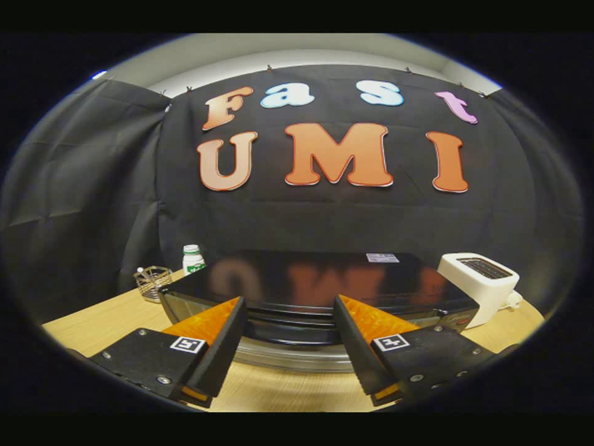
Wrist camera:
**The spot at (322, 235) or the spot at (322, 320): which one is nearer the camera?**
the spot at (322, 320)

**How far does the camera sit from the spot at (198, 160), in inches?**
30.0in

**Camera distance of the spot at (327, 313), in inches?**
6.7in

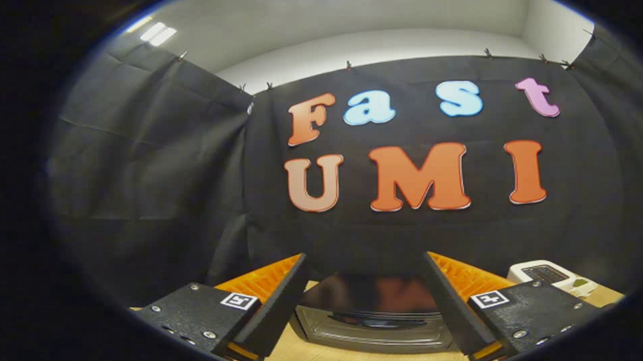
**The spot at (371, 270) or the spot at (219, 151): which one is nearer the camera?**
the spot at (371, 270)

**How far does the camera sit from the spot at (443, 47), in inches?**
53.9in

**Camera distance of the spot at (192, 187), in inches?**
36.0in

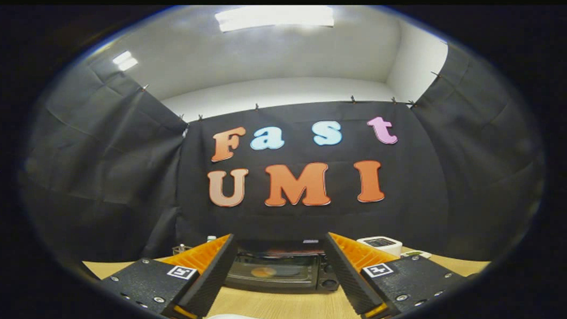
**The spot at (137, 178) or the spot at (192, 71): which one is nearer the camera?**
the spot at (137, 178)

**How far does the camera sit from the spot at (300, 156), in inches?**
39.6in

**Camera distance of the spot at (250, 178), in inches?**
40.2in

